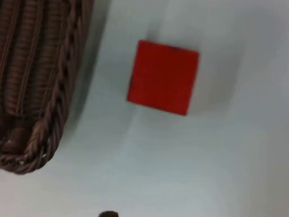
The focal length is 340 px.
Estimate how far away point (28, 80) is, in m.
0.314
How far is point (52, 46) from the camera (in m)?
0.310
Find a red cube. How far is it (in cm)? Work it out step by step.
Position in the image: (163, 77)
Opposite edges: (156, 109), (170, 45)
Size in pixels = sqrt((170 - 156)**2 + (109 - 45)**2) = 66 px
Actual size ~ 4.9 cm
Distance = focal length * actual size / size in pixels = 340 * 4.9 / 66 = 25.2 cm
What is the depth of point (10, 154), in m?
0.271
